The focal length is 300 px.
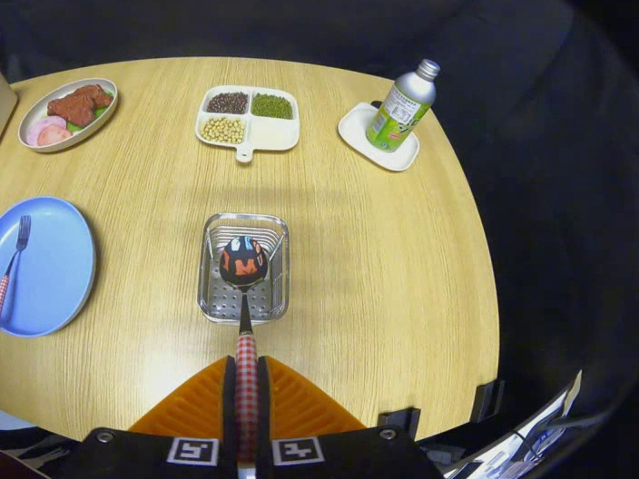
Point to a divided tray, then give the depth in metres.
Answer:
[249,118], 0.399 metres

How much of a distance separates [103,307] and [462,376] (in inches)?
19.35

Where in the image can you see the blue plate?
(59,264)

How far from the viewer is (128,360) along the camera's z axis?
0.252 meters

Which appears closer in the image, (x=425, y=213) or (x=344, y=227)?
(x=344, y=227)

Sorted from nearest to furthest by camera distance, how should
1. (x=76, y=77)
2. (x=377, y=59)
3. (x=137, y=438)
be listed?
(x=137, y=438) → (x=76, y=77) → (x=377, y=59)

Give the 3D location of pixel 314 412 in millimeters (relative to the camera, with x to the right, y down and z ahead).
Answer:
(2, 70, 89)

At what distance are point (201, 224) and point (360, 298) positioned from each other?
0.717 feet

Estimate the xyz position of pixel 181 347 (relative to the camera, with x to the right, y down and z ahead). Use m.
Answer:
(-0.142, 0.136, 0.277)

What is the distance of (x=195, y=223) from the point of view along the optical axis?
0.335m

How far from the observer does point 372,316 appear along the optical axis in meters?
0.350

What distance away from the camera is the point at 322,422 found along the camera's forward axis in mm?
83

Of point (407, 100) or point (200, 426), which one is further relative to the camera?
point (407, 100)

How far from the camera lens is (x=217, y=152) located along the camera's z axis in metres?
0.384

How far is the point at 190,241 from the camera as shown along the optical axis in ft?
1.066

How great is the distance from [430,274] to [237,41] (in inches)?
26.34

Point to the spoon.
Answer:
(244, 282)

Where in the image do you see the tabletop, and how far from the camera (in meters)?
(385, 264), 0.382 meters

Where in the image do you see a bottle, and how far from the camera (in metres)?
(403, 108), 0.348 metres

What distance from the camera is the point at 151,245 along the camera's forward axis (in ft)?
1.016

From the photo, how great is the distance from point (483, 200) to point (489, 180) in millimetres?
80

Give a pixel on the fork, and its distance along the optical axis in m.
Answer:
(9, 273), 0.215 m

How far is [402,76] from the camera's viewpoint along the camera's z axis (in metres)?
0.323
